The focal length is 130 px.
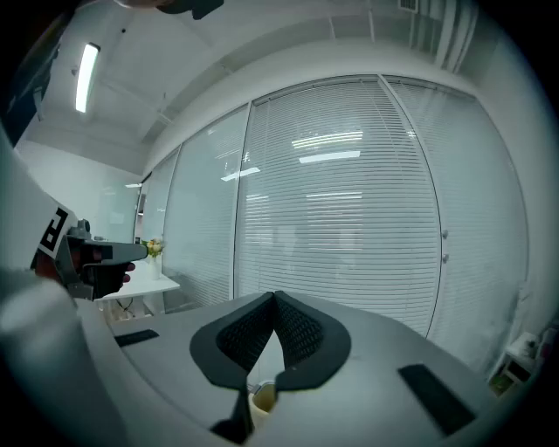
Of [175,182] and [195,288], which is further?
[175,182]

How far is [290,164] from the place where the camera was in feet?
1.854

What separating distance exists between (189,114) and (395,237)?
1938 mm

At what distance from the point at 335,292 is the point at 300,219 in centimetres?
31.1

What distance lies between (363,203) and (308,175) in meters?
0.243

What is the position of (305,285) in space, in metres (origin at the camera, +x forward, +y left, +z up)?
(0.490, -0.097, -0.251)

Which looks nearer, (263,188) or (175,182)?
(263,188)

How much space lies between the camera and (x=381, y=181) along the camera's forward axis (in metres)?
0.405

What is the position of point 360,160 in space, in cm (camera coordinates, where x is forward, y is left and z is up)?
(44.1, -30.9, 24.1)

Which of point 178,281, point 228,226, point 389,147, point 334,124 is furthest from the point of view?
point 178,281

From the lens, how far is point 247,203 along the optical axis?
63.3cm

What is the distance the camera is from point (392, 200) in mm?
383

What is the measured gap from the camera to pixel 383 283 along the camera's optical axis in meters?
0.372

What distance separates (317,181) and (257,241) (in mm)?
370

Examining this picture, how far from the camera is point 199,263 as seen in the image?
741mm

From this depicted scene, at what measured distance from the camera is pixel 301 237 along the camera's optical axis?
515 millimetres

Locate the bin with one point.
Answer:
(261,398)

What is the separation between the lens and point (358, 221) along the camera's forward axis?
43.2 cm
